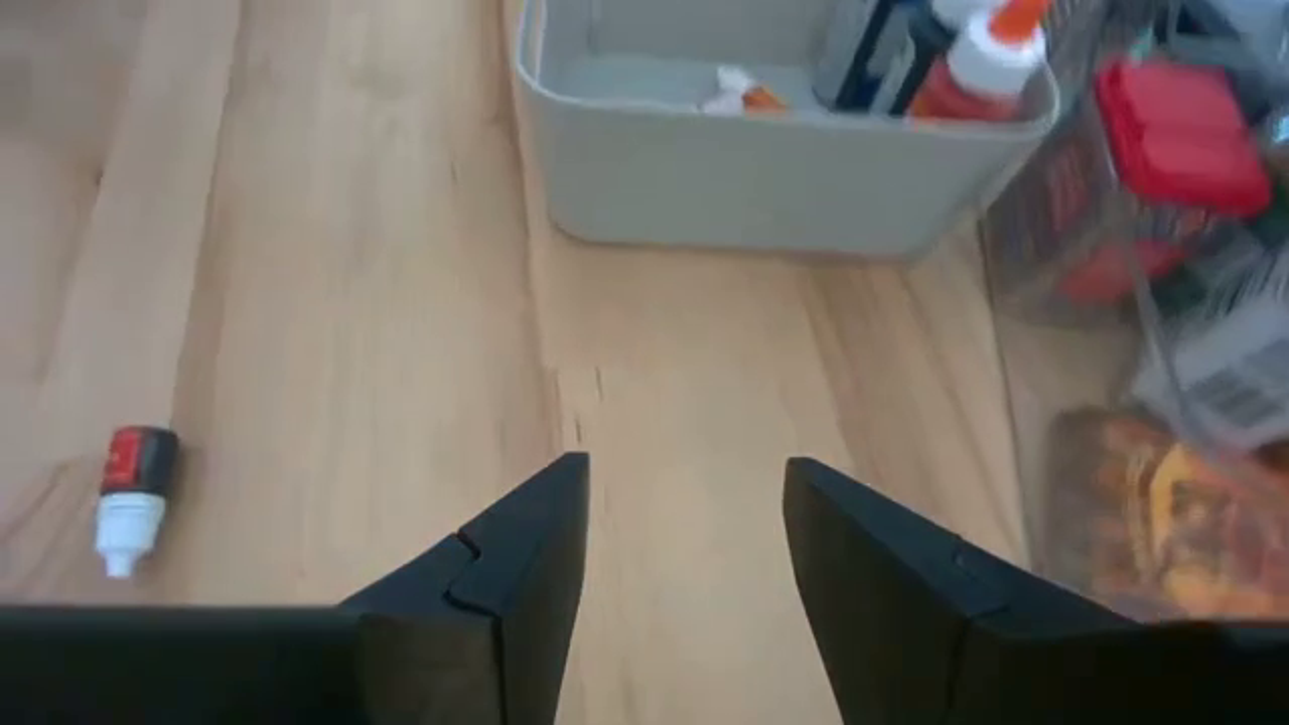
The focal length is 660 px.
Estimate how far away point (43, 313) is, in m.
0.257
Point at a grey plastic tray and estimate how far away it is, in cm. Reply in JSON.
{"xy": [812, 180], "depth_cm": 24.4}
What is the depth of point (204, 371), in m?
0.250
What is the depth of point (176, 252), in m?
0.274
